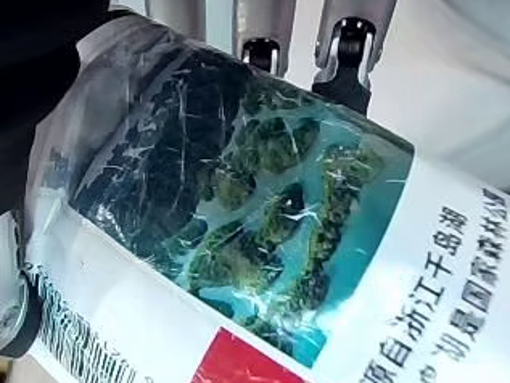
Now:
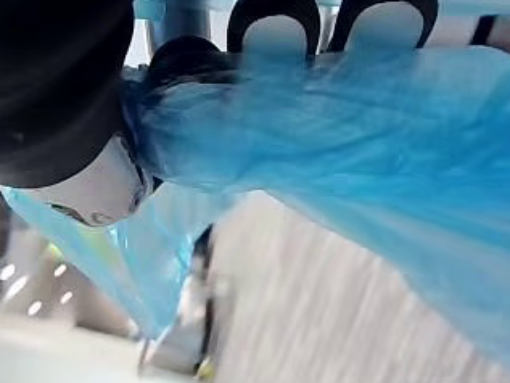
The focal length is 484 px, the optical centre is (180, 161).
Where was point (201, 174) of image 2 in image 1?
moved
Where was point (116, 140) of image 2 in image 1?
on the gripper
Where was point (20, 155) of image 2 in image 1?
on the gripper
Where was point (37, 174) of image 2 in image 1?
on the gripper
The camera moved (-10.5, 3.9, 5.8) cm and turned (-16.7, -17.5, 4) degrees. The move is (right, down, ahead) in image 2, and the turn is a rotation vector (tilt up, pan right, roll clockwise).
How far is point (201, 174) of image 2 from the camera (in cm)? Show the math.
Same point in image 1: it moved, so can't triangulate
Depth by eye ≈ 10.3 cm
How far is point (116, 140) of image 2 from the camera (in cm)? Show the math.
Same point in image 1: it moves with the camera, so can't triangulate
Depth by eye ≈ 8.7 cm
